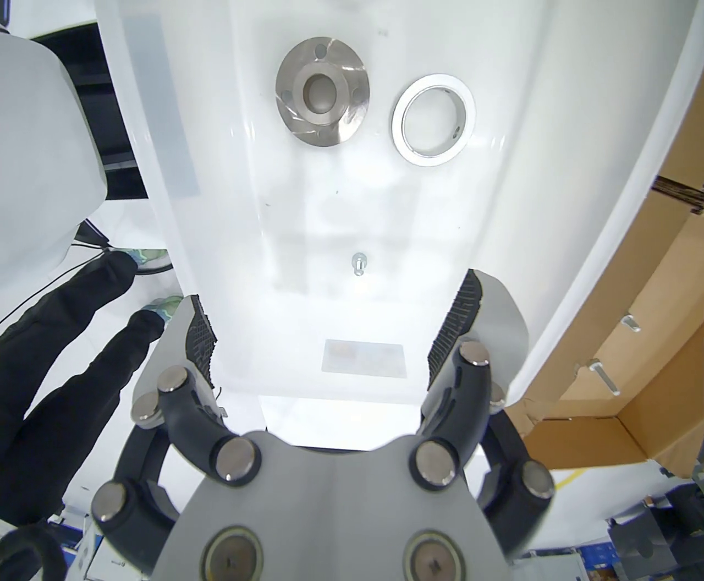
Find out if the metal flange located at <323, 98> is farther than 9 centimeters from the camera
Yes
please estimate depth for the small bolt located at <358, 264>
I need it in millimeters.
Estimated at 214 millimeters.
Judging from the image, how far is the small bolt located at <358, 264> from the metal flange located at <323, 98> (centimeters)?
Around 11.5 centimeters, point to point.
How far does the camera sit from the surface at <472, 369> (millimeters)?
76 millimeters, roughly.
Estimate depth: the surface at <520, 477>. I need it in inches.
2.5 inches.
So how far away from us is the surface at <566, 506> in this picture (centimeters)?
Looks like 249.6 centimeters.
